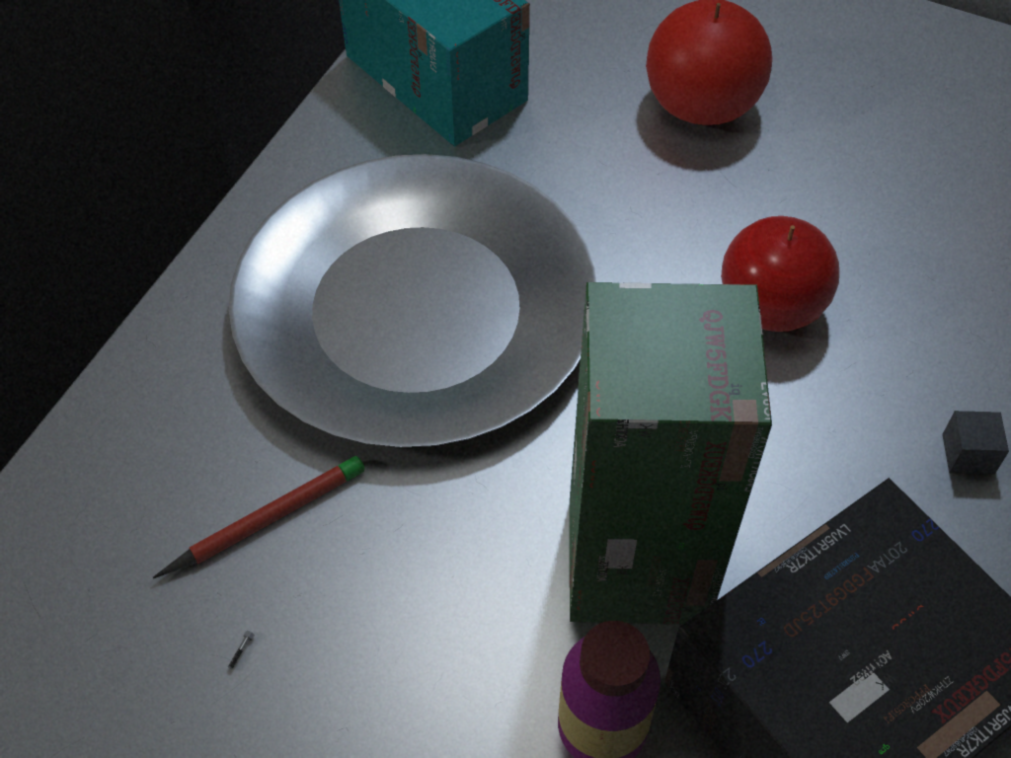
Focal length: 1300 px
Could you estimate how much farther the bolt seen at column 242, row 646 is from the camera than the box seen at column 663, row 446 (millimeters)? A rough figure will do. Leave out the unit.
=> 135
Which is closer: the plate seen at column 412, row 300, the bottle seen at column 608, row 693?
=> bottle
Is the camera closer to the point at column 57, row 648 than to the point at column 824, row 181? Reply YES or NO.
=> YES
